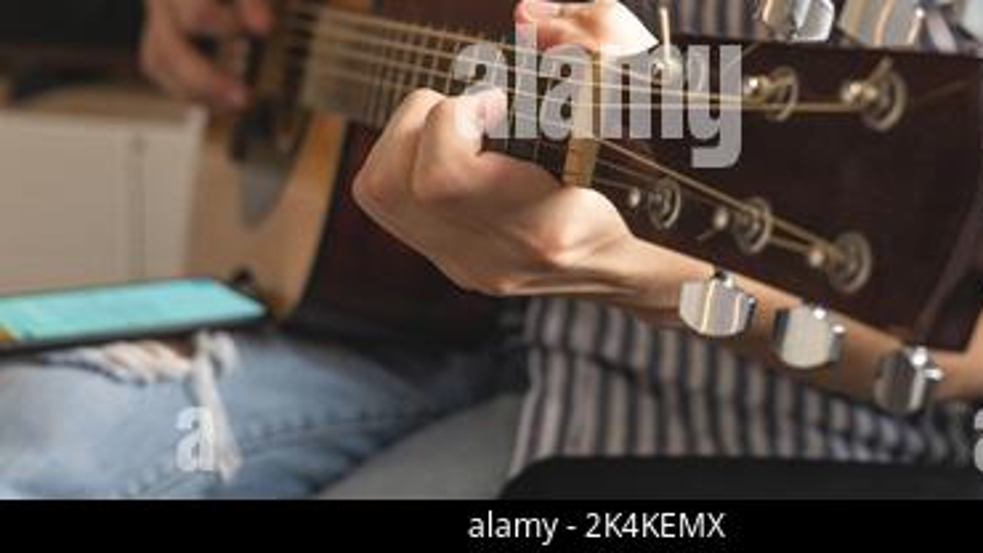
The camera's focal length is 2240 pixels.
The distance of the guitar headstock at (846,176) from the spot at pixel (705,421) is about thirty centimetres.
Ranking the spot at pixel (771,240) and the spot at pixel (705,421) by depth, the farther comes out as the spot at pixel (705,421).
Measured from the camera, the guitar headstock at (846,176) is sixty-five centimetres away.
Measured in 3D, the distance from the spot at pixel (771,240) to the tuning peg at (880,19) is seven centimetres.
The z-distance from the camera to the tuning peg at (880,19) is sixty-four centimetres.
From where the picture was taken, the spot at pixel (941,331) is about sixty-five centimetres away.
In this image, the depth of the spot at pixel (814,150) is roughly sixty-six centimetres.
